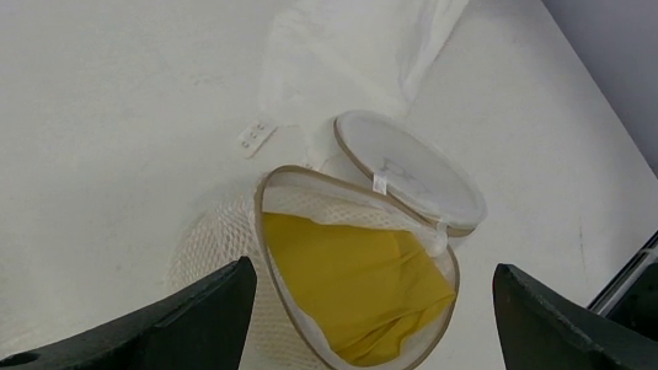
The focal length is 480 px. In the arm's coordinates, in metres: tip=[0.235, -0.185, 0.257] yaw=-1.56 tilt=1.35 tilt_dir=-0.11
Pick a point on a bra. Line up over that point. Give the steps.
Bra: pixel (351, 285)
Going straight down, the gripper lands at: (221, 366)
Gap right in the picture: about 0.064 m
Gap up in the picture: about 0.049 m
Picture right, in the arm's axes = (cos(yaw), sin(yaw)) = (cos(-1.56), sin(-1.56)) = (0.011, -1.000)
Picture up, in the arm's axes = (-sin(yaw), cos(yaw)) = (1.000, 0.011)
Move = gap right * picture right + gap up * picture up = 0.064 * (0.011, -1.000) + 0.049 * (1.000, 0.011) = (0.050, -0.063) m
Target = tip + move = (0.235, -0.185) + (0.050, -0.063) = (0.285, -0.248) m
Distance to move = sqrt(0.050^2 + (-0.063)^2) = 0.080 m
Lined up already (within 0.02 m)? 0.080 >= 0.02, so no
